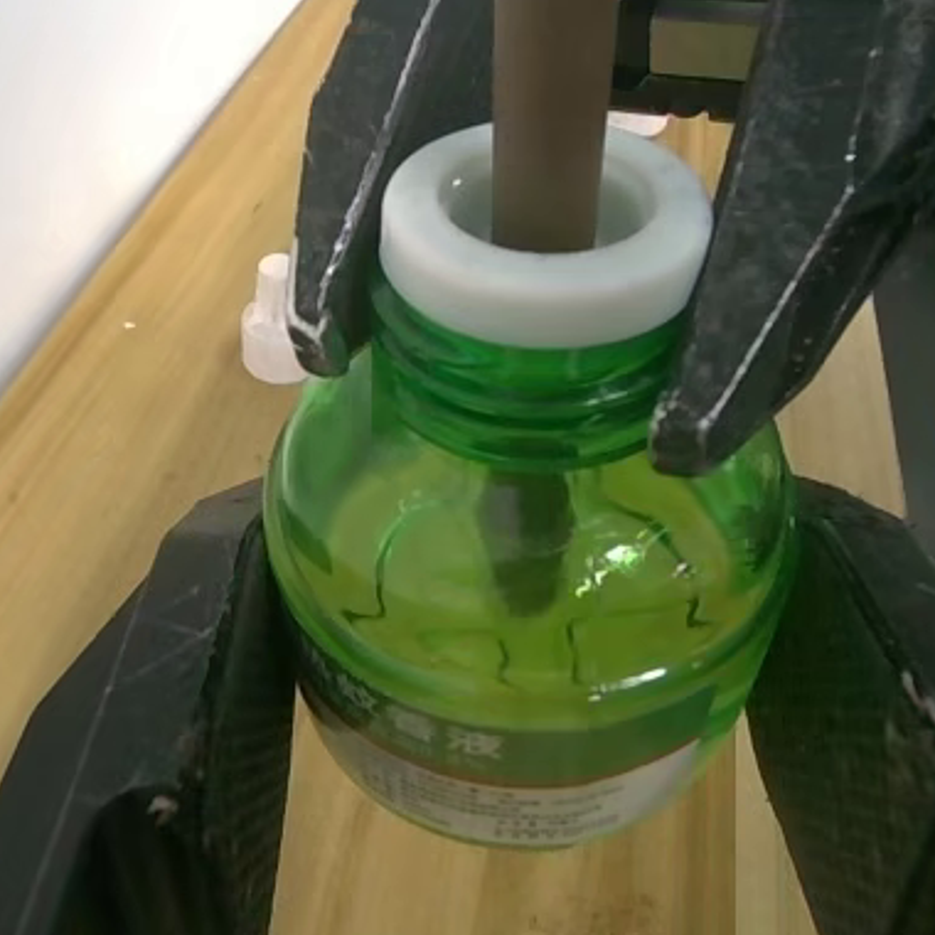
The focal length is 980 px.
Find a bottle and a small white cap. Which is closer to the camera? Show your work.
Bottle: at (532, 616), depth ≈ 6.6 cm
Small white cap: at (264, 333), depth ≈ 33.6 cm
Depths: 6.6 < 33.6
Answer: bottle
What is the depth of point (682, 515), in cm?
6.8
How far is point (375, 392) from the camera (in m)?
0.069
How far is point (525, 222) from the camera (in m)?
0.063
